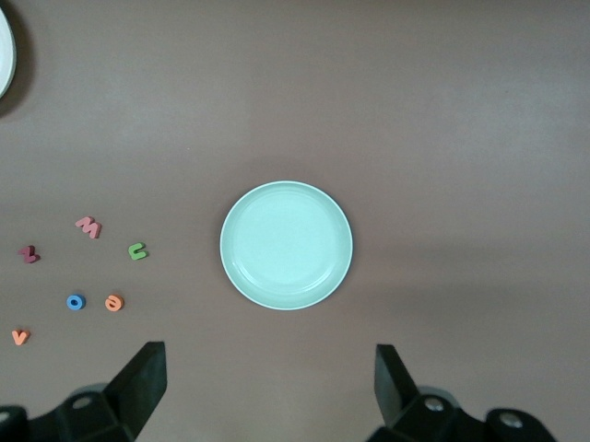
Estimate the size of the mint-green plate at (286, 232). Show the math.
Real size: about 19.9 cm
Edge pixels: (220, 245), (352, 245)
Apparent size = 352 - 220 = 132 px
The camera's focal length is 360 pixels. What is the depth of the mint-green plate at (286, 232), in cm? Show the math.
Distance = focal length * real size / apparent size = 360 * 19.9 / 132 = 54.3 cm
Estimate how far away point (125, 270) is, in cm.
57.0
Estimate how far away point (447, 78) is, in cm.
52.0
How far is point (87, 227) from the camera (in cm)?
55.5
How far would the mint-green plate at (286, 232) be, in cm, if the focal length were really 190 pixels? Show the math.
Distance = focal length * real size / apparent size = 190 * 19.9 / 132 = 28.6 cm
